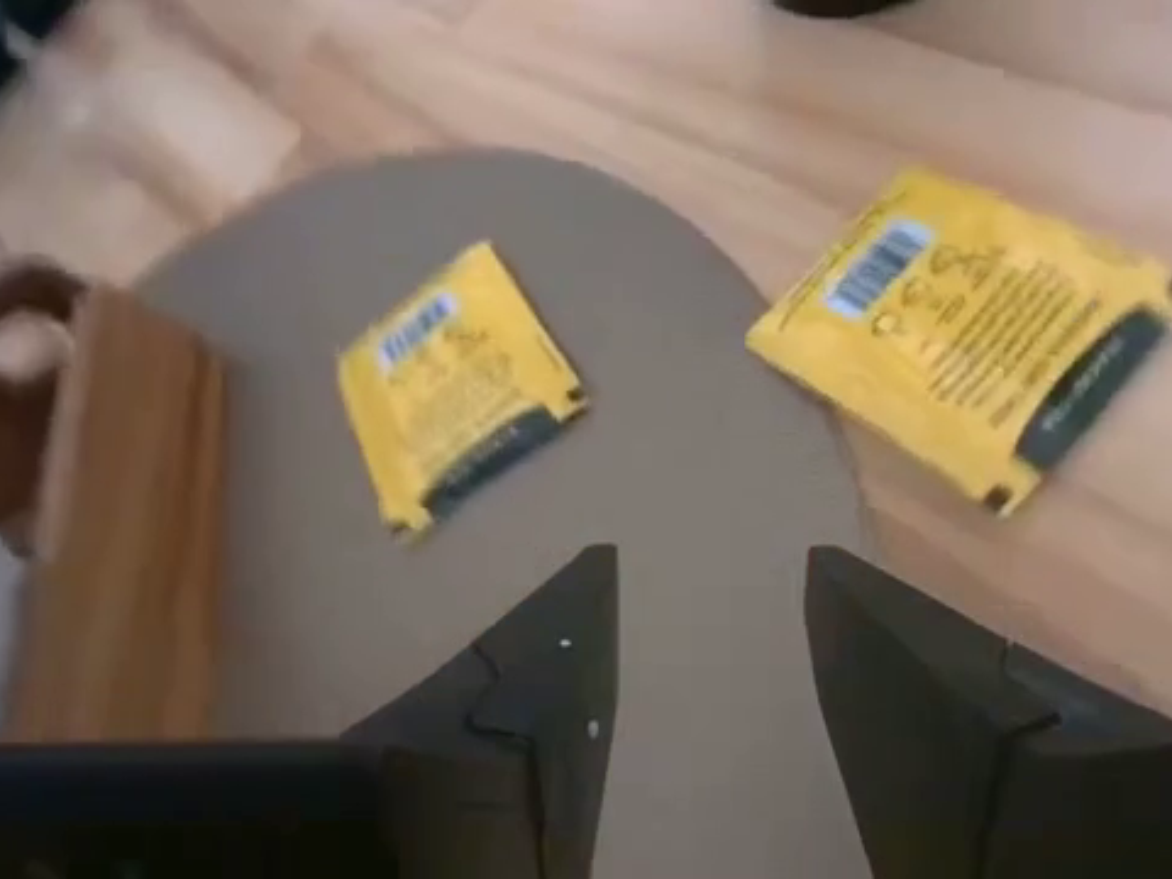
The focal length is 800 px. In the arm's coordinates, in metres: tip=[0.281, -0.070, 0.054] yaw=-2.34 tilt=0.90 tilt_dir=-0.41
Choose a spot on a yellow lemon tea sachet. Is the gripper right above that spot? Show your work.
Yellow lemon tea sachet: at (970, 325)
Where the gripper would land: (825, 663)
Gap right in the image ~ 0.039 m
Gap up in the image ~ 0.070 m
Image right, in the arm's axes = (cos(yaw), sin(yaw)) = (cos(-2.34), sin(-2.34)) = (-0.696, -0.718)
Image up, in the arm's axes = (-sin(yaw), cos(yaw)) = (0.718, -0.696)
Move = gap right * image right + gap up * image up = 0.039 * (-0.696, -0.718) + 0.070 * (0.718, -0.696) = (0.023, -0.077) m
Target = tip + move = (0.281, -0.070) + (0.023, -0.077) = (0.304, -0.147) m
Length of the move = sqrt(0.023**2 + (-0.077)**2) = 0.080 m
Lined up (within 0.02 m)? 0.080 >= 0.02, so no
